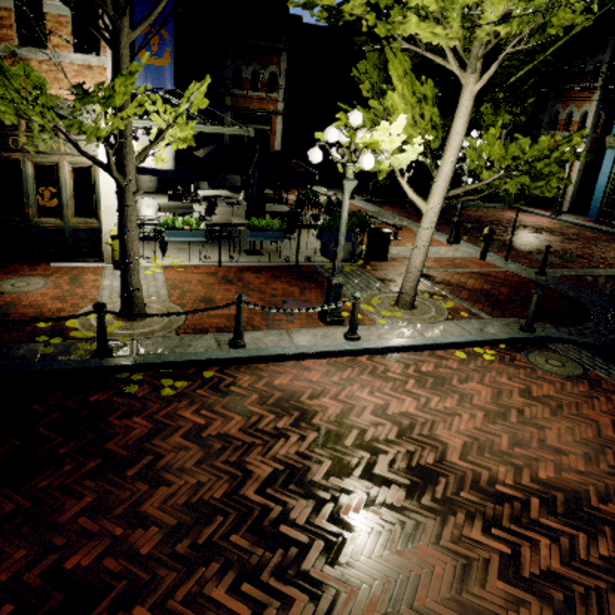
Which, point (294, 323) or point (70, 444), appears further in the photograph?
point (294, 323)

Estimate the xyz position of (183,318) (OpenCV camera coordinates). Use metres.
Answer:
(-2.21, 0.19, 8.35)

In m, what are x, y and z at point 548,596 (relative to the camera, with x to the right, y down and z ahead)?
(2.03, 2.44, 4.18)

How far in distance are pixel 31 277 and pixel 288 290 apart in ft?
17.5

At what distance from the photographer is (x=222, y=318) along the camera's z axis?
8597mm

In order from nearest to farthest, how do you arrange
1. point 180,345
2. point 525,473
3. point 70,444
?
point 70,444 → point 525,473 → point 180,345

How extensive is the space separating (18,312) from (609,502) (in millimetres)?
8874

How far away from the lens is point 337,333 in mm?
8442

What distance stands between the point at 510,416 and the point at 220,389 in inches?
159

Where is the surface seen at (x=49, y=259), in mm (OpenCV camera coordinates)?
(-5823, -1093, 10482)

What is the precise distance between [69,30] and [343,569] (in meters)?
10.2

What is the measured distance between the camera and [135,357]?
6910mm

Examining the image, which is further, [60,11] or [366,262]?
[366,262]

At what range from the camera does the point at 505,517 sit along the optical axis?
4964mm

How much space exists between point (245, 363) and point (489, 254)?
423 inches

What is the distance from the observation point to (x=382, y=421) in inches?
249

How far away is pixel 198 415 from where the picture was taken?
6.02 meters

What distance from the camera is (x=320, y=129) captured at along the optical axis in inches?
1181

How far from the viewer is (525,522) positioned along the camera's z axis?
494 cm

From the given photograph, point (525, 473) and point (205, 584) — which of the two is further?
point (525, 473)

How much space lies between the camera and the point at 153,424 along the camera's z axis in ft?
18.9

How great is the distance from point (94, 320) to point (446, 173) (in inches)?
264

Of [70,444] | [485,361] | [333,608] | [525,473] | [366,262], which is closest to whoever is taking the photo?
[333,608]
